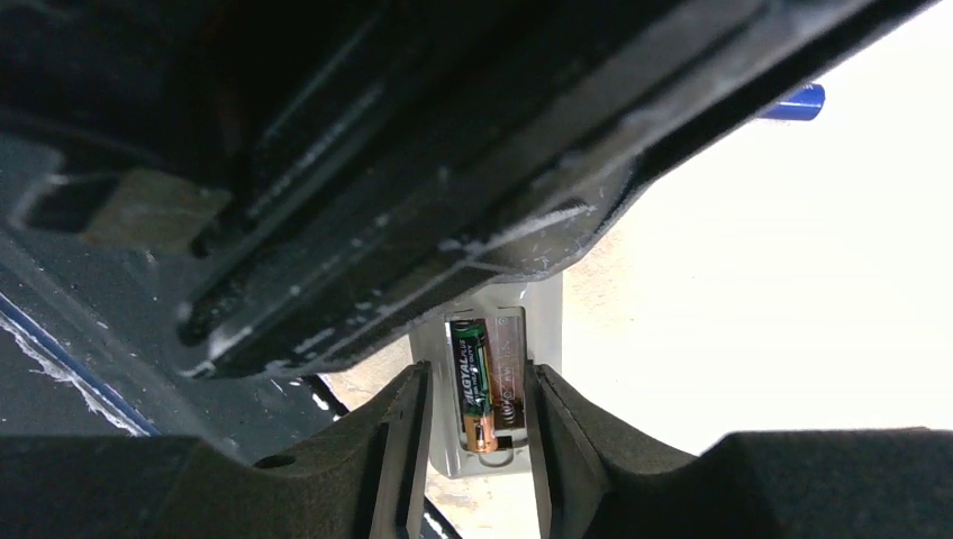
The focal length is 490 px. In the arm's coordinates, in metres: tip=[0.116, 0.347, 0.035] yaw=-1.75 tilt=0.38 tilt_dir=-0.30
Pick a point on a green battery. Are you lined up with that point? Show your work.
Green battery: at (468, 330)
Spot straight below the gripper: (478, 358)
Offset right in the image ~ -0.004 m
Offset up in the image ~ 0.009 m
Image right, in the arm's axes = (cos(yaw), sin(yaw)) = (cos(-1.75), sin(-1.75)) = (-0.178, -0.984)
Image up, in the arm's axes = (-sin(yaw), cos(yaw)) = (0.984, -0.178)
Move = offset right * image right + offset up * image up = -0.004 * (-0.178, -0.984) + 0.009 * (0.984, -0.178) = (0.010, 0.002) m
Target = tip + move = (0.116, 0.347) + (0.010, 0.002) = (0.126, 0.349) m
Distance to move = sqrt(0.010**2 + 0.002**2) = 0.010 m
Lined up (within 0.02 m)? 0.010 < 0.02, so yes
